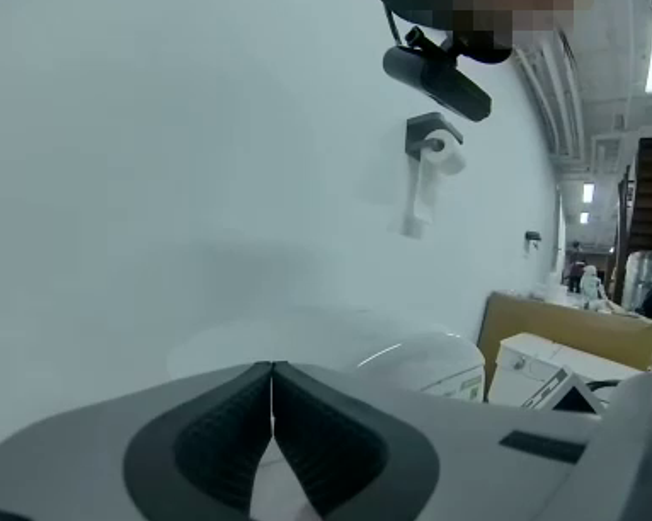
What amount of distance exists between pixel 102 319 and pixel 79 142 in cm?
25.5

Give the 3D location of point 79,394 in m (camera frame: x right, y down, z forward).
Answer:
(-0.355, 0.219, 0.257)

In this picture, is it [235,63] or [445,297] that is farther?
[445,297]

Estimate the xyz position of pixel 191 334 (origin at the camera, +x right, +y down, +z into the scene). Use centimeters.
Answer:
(-20.8, 12.3, 36.7)

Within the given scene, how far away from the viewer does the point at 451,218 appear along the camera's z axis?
2.843 feet

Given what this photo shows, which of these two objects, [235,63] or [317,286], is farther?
[317,286]

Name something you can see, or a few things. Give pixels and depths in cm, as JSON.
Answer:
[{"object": "white wall", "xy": [150, 104], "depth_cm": 27.5}]

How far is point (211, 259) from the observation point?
373 millimetres

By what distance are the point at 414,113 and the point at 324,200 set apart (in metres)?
0.44

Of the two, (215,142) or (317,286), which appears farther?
(317,286)

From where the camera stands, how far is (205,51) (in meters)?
0.31

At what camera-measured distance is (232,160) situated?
1.217 ft

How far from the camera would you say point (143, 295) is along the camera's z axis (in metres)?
0.31

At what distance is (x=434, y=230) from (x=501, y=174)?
0.83 meters

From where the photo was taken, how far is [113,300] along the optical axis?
0.28 metres

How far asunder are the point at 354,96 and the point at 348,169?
0.18m

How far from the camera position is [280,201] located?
0.44 m

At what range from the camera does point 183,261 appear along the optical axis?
1.128 feet
